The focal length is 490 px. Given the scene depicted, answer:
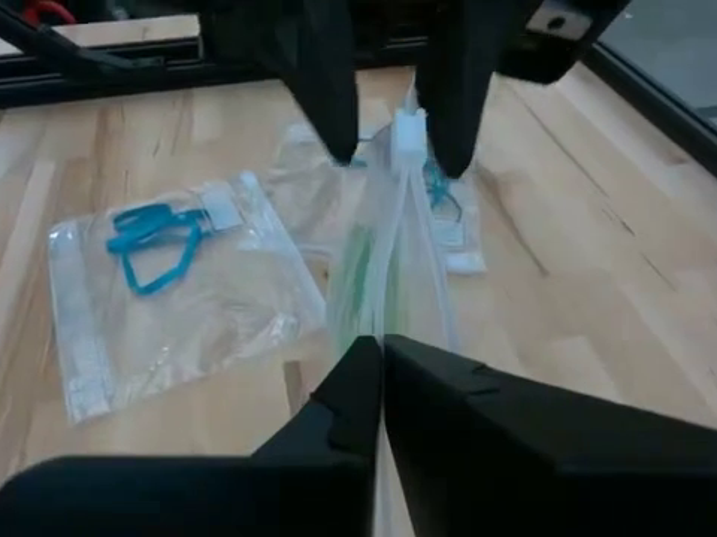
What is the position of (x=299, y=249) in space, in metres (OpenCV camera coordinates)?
(-0.040, -0.013, 0.327)

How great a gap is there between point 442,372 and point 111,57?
495mm

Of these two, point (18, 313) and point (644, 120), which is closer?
point (18, 313)

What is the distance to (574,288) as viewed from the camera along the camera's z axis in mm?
317

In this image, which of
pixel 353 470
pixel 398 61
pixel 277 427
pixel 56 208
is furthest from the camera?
pixel 398 61

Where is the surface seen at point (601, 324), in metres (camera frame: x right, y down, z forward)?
(0.146, 0.034, 0.299)

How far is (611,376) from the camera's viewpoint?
0.276 m

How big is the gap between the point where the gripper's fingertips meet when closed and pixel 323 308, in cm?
18.9

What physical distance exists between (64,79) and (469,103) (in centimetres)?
44.4

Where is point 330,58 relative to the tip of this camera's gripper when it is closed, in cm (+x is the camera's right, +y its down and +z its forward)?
(-1.2, -7.9, 2.7)

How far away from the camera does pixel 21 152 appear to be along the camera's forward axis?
1.284 feet

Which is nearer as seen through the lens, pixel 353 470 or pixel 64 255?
pixel 353 470

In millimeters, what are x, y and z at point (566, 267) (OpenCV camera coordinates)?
(137, 0, 328)

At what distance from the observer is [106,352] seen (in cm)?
26.8

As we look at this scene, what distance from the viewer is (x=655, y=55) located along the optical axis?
2190mm

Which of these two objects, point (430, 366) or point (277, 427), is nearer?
point (430, 366)

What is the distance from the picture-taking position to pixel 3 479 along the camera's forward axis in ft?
0.724

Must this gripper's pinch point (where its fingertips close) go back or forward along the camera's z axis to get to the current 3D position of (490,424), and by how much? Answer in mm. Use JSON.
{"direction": "back", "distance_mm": 53}

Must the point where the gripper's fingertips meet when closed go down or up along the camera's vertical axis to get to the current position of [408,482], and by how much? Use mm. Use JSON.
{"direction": "down", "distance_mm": 17}

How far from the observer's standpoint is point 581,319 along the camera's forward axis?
0.985 ft

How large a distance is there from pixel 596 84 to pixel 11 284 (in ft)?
1.764

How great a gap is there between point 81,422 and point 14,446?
3.3 cm

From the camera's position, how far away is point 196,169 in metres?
0.382

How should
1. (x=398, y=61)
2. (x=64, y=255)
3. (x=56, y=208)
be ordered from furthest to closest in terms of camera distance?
(x=398, y=61) > (x=56, y=208) > (x=64, y=255)

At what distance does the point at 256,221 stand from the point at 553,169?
241mm

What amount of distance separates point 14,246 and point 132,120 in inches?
6.53

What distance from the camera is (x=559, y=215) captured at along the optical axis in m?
0.361
